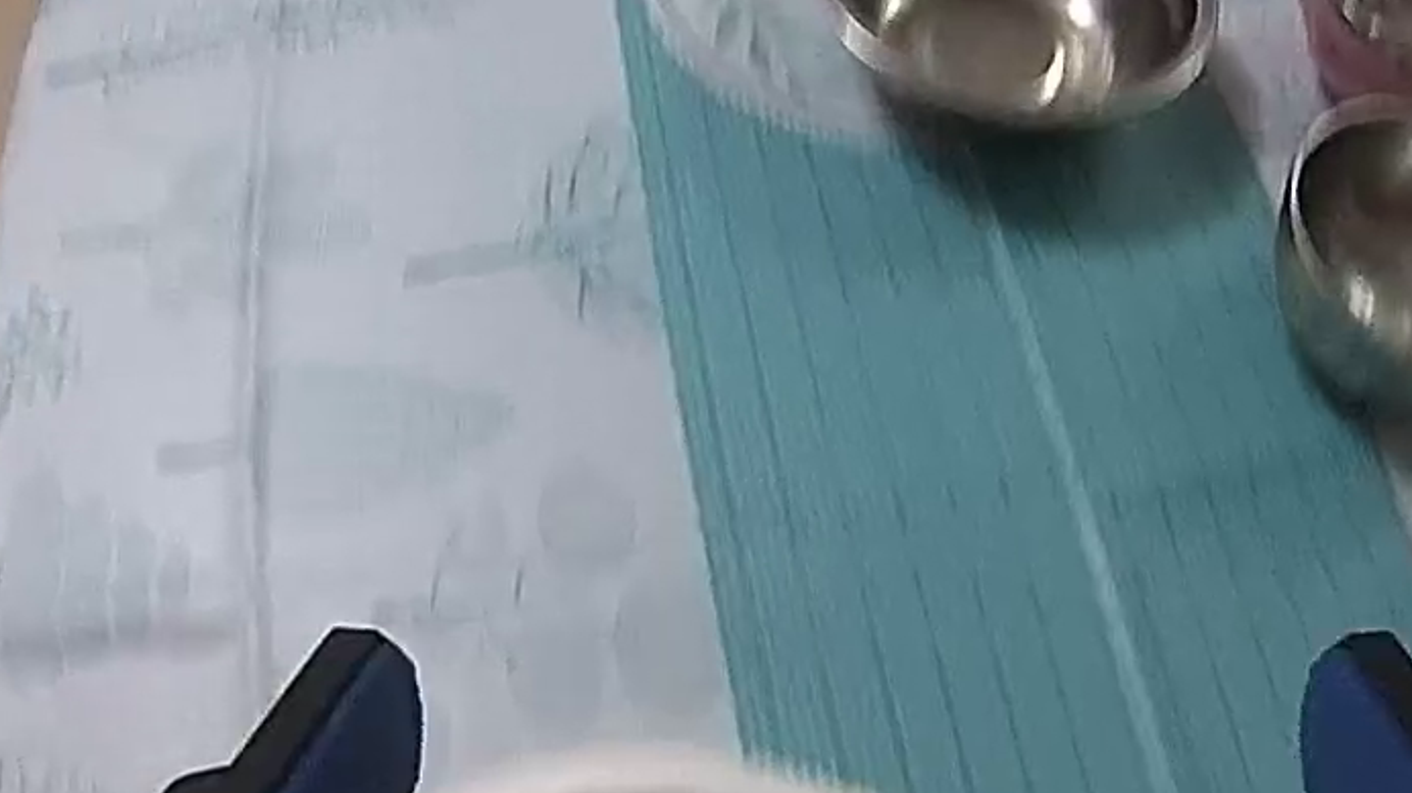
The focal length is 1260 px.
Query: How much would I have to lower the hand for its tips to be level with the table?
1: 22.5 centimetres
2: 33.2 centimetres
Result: 1: 22.5 centimetres
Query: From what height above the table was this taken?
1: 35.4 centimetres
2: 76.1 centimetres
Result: 1: 35.4 centimetres
